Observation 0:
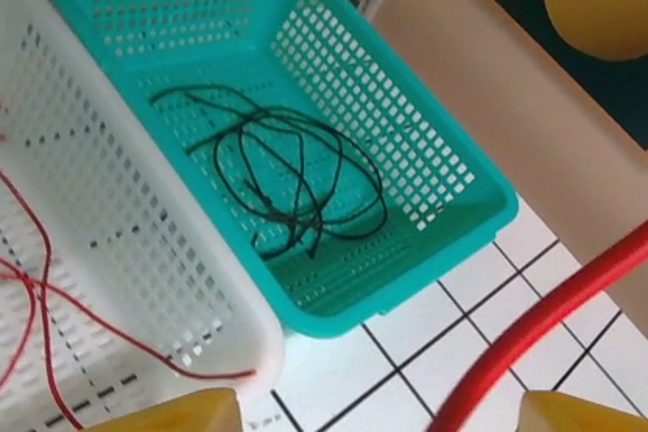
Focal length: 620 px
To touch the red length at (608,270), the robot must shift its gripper 2.5 cm right, 3.5 cm up and 1.2 cm back.
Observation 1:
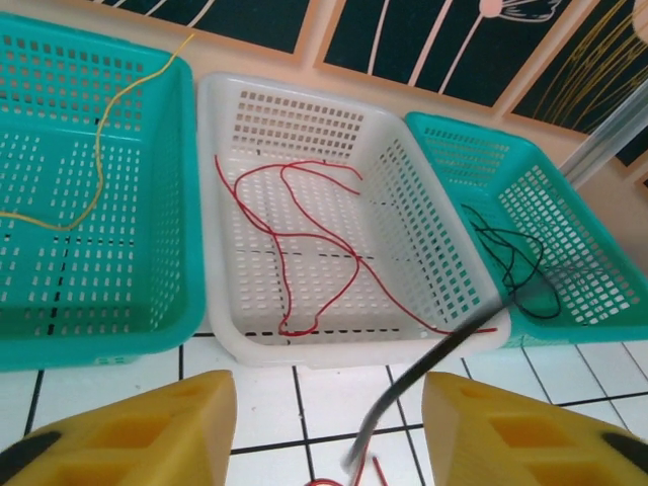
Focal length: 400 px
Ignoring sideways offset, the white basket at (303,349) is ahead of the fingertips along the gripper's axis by 13.9 cm.
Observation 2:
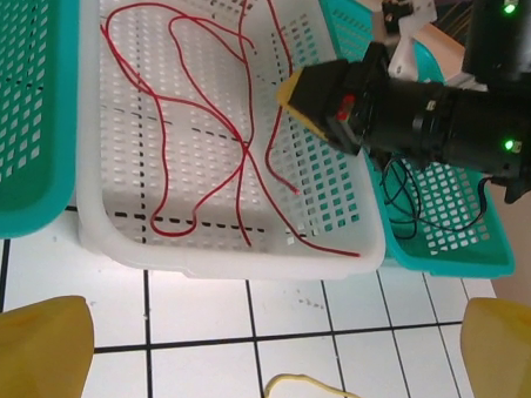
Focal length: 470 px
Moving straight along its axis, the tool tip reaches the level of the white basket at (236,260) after 16.0 cm.
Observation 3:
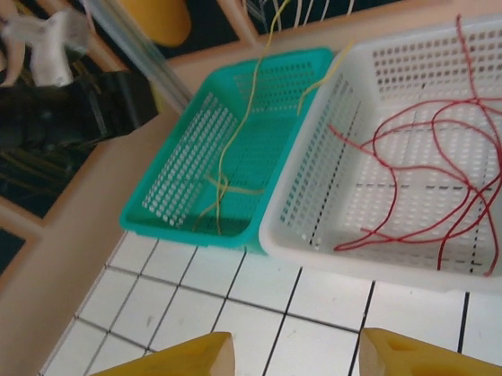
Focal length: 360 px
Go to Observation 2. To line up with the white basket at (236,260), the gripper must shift left.
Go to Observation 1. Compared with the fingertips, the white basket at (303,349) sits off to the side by 1.5 cm left.
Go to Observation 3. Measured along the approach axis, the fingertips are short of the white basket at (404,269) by 18.0 cm.
